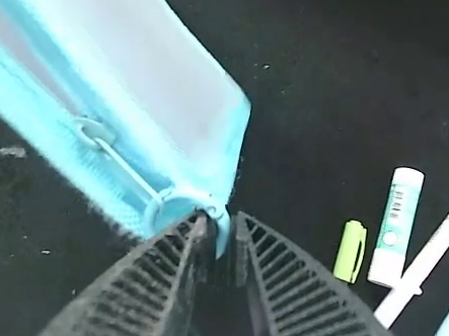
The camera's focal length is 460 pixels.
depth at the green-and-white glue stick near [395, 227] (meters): 0.31
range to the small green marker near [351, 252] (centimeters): 31
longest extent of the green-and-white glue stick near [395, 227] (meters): 0.08
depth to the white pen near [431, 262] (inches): 12
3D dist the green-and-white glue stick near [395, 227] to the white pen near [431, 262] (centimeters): 3
